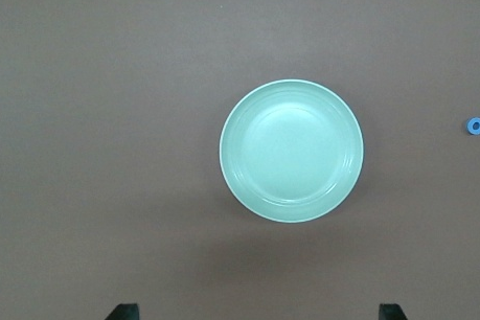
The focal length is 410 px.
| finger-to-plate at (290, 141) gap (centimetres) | 42.0 |
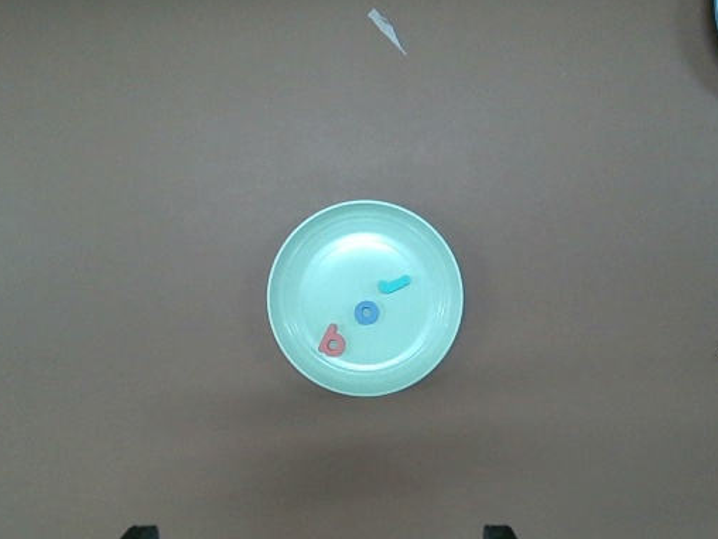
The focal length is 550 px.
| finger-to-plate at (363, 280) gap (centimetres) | 42.1 |
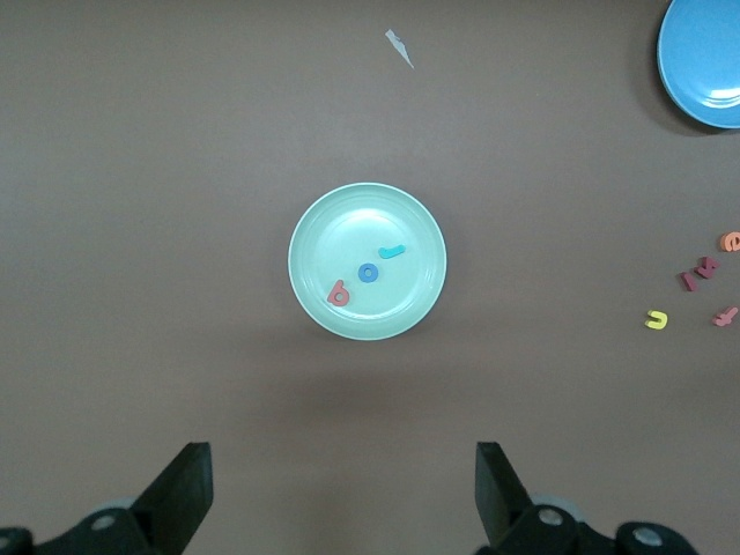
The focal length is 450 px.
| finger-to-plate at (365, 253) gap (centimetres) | 42.6 |
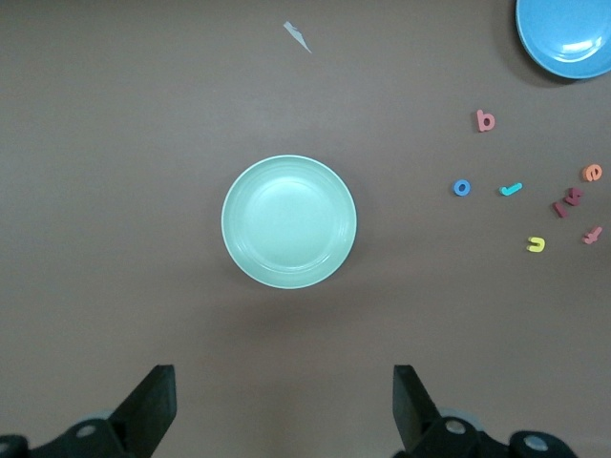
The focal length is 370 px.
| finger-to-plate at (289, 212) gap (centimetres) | 40.7 |
